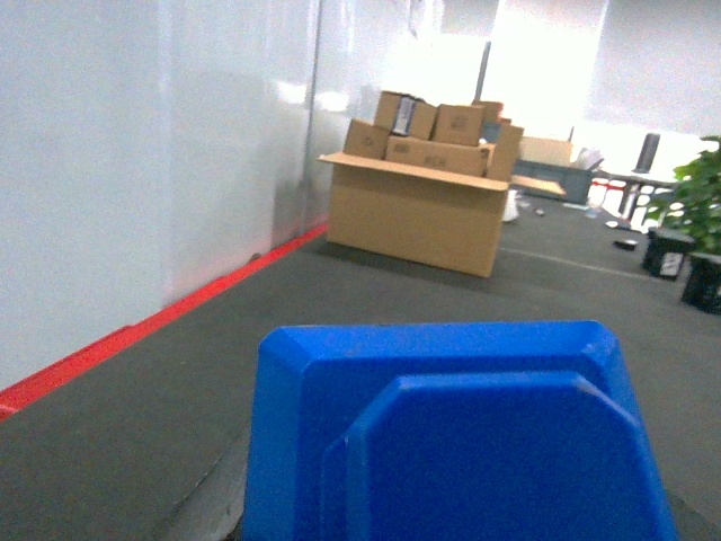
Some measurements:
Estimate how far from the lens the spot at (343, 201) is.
Maybe 1230 mm.
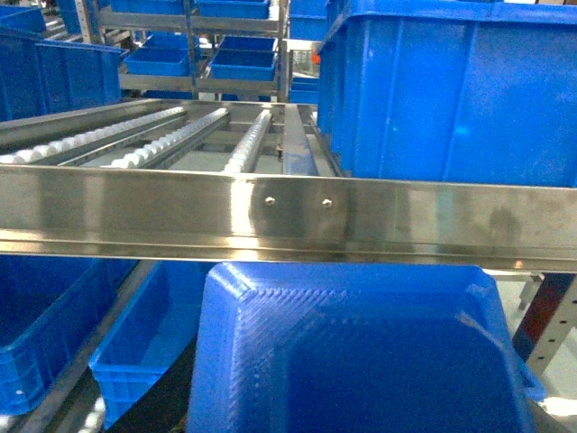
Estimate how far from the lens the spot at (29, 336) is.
Maybe 662 mm.
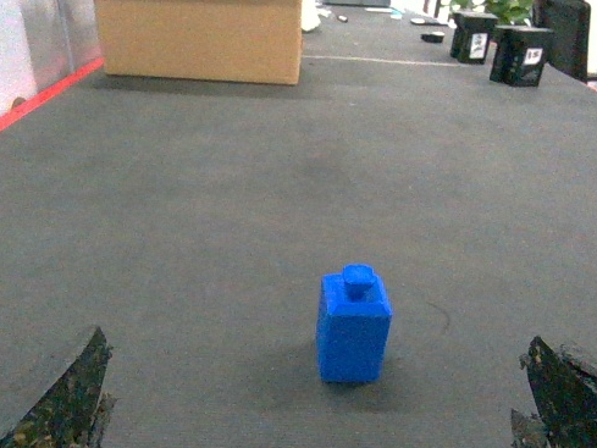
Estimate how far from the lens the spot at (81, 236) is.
Maybe 534 mm.
